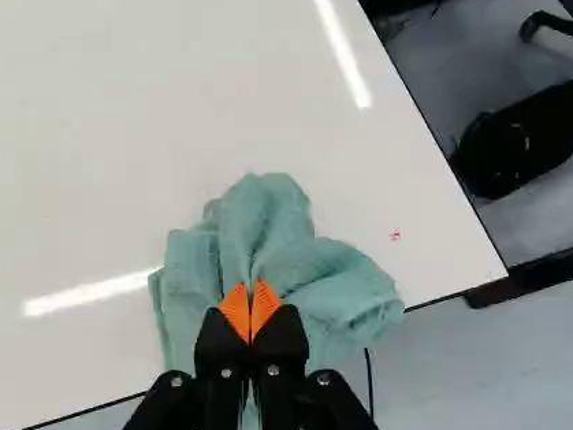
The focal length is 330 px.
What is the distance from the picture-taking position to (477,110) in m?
1.258

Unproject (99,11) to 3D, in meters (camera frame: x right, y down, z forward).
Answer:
(-0.207, -0.224, 0.353)

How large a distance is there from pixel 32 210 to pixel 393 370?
97.2 cm

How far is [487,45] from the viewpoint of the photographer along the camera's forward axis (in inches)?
53.37

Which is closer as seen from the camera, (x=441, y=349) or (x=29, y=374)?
(x=29, y=374)

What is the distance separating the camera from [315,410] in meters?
0.116

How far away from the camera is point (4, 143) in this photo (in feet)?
0.953

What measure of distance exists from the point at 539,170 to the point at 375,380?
0.793 metres

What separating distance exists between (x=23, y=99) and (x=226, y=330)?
33.9 centimetres

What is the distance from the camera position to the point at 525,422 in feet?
3.004

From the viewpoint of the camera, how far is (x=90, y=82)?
0.318m

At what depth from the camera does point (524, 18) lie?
4.582ft

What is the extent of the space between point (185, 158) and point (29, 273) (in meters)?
0.163

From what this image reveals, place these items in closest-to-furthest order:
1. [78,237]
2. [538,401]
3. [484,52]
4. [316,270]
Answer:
[316,270] < [78,237] < [538,401] < [484,52]

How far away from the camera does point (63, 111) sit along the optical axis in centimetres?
30.5

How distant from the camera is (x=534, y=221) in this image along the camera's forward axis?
3.688 feet

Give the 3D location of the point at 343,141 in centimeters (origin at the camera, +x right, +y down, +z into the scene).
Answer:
(4.9, -6.4, 30.3)

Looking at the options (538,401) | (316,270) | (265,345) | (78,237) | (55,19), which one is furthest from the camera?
(538,401)

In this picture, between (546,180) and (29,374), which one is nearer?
(29,374)

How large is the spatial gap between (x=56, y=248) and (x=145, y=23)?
0.253 m

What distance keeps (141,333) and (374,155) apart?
24.1 cm

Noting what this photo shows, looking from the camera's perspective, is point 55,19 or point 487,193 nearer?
point 55,19

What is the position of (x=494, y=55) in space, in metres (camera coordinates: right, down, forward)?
(0.763, -0.587, 1.342)
